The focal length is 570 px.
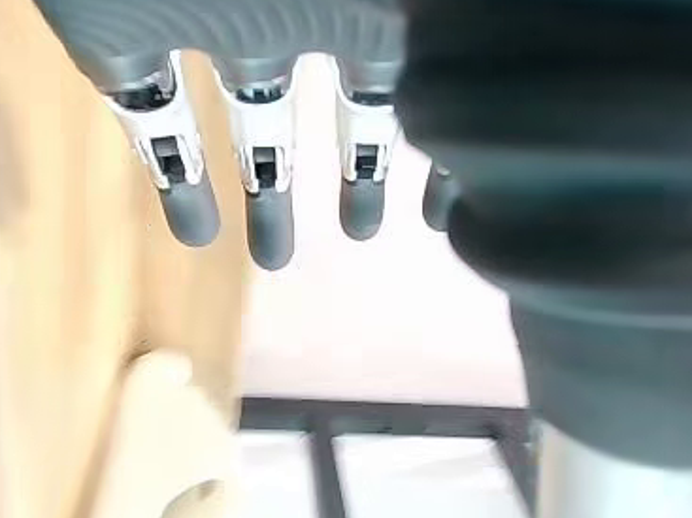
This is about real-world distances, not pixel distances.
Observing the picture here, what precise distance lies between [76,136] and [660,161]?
0.572 feet

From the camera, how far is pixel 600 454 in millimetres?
78

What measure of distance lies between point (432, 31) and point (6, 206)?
0.408 feet

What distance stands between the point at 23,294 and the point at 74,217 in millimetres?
39

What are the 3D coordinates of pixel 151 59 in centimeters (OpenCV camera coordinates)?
(-2.8, -2.8, 8.4)

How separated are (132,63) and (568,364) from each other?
7.3 cm

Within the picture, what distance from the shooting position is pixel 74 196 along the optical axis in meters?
0.184

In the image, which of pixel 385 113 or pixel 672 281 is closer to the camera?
pixel 672 281

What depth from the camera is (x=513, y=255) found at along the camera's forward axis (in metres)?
0.066

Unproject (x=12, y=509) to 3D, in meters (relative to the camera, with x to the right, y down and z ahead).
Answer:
(-0.103, 0.077, 0.163)

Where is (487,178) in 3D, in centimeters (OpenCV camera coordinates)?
(1.5, -0.8, 6.2)

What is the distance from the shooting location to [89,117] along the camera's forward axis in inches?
7.60

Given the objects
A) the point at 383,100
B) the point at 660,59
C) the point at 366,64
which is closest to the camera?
the point at 660,59

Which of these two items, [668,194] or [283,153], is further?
[283,153]

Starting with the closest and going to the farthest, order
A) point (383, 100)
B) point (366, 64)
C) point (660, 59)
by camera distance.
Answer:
point (660, 59), point (366, 64), point (383, 100)

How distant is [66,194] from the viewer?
0.178 m

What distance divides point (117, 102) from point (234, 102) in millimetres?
30

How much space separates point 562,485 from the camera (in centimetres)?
8.9

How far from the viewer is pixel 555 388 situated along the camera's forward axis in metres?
0.080

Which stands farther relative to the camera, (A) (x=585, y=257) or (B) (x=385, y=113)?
(B) (x=385, y=113)

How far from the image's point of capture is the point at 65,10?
0.240ft

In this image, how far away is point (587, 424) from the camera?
7.7 centimetres
